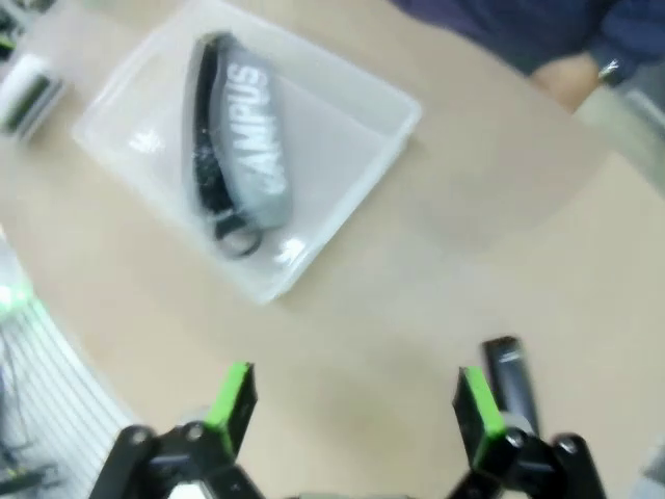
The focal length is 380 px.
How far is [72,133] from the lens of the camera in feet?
1.39

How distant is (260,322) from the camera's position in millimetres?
362

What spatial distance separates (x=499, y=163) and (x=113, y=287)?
0.45m

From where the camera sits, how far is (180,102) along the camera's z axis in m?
0.41

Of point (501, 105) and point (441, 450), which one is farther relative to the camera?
point (501, 105)

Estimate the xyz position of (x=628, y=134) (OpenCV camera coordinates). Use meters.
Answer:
(1.177, -0.491, 1.108)

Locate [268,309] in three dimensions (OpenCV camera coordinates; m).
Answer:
(-0.063, 0.050, 0.362)

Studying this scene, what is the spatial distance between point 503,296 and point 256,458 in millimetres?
297

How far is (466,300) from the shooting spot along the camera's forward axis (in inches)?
13.45

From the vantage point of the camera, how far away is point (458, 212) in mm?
354

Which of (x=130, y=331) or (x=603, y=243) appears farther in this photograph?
(x=130, y=331)

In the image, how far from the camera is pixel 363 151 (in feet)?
1.22

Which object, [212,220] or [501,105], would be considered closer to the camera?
[212,220]

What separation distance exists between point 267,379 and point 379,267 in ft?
0.51

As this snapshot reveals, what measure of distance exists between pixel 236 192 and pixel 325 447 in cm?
25.3

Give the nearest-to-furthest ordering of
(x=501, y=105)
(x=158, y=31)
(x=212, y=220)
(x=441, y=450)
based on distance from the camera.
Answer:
1. (x=212, y=220)
2. (x=441, y=450)
3. (x=501, y=105)
4. (x=158, y=31)

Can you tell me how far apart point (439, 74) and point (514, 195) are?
6.33 inches

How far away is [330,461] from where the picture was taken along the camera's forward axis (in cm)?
33.5

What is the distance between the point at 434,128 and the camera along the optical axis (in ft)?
1.21

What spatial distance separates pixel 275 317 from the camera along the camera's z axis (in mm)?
361

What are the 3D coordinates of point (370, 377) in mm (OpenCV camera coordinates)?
(35, 113, 342)

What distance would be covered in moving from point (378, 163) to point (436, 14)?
0.26 metres

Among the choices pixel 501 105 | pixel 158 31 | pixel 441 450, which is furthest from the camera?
pixel 158 31
